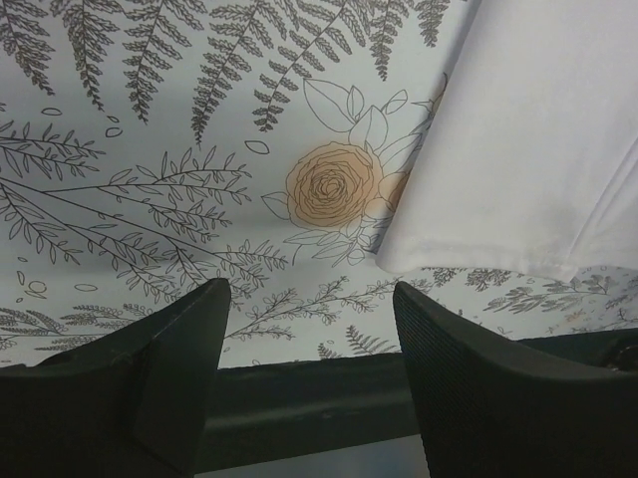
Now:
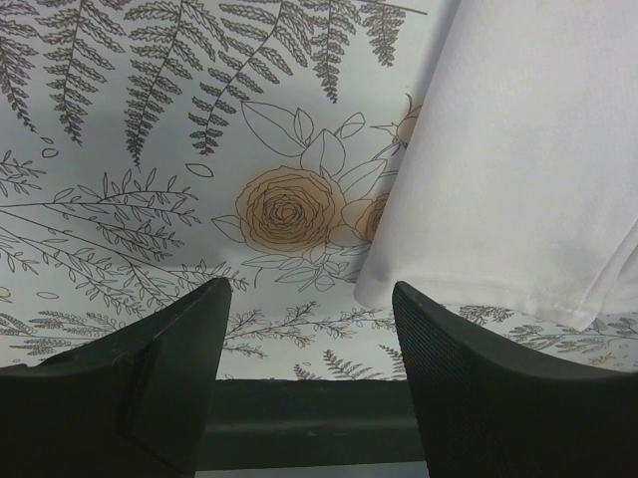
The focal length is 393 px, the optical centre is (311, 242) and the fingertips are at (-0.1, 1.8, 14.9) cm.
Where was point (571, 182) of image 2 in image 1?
[562, 149]
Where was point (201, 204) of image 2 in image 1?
[254, 182]
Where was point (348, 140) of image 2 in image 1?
[391, 116]
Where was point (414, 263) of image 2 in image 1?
[431, 233]
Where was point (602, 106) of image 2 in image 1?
[588, 81]
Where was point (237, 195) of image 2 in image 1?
[289, 171]
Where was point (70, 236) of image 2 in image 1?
[120, 221]
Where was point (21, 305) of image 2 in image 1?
[56, 300]
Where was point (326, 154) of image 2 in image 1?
[371, 130]
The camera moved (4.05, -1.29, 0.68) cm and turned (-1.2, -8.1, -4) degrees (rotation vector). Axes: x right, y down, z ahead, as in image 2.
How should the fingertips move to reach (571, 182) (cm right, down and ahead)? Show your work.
Match in image 1: (562, 149)
Lens distortion: small
With the camera's turn undone = (562, 149) rotated by (1.2, 8.1, 4) degrees = (657, 151)
Shift in x = 657 - 571 = 86 px
Pixels from centre = 657 - 311 = 346 px
Depth = (focal length * move right - pixels from centre * move ahead) / shift = (393 * 4.05 - 346 * 0.68) / 86 = (1591.65 - 235.28) / 86 = 1356.37 / 86 = 15.8 cm
Right of the camera ≈ 10.6 cm
Down from the camera ≈ -2.5 cm
From the fingertips = (right, down, depth) - fingertips = (10.6, -2.5, 15.8) - (-0.1, 1.8, 14.9) = (10.7, -4.3, 0.9) cm
Would closing now pinch that exact spot? no
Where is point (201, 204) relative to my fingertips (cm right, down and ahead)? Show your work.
Match in image 1: (254, 182)
Lens distortion: small
With the camera's turn undone = (254, 182) rotated by (1.2, 8.1, 4) degrees = (314, 172)
Shift in x = 314 - 201 = 113 px
Pixels from centre = 314 - 311 = 3 px
Depth = (focal length * move right - pixels from centre * move ahead) / shift = (393 * 4.05 - 3 * 0.68) / 113 = (1591.65 - 2.04) / 113 = 1589.61 / 113 = 14.1 cm
Right of the camera = (x - centre x) * depth / focal length = (201 - 311) * 14.1 / 393 = -3.9 cm
Down from the camera = (y - centre y) * depth / focal length = (204 - 242) * 14.1 / 393 = -1.4 cm
From the fingertips = (right, down, depth) - fingertips = (-3.9, -1.4, 14.1) - (-0.1, 1.8, 14.9) = (-3.8, -3.2, -0.8) cm
Would closing now pinch that exact spot? no
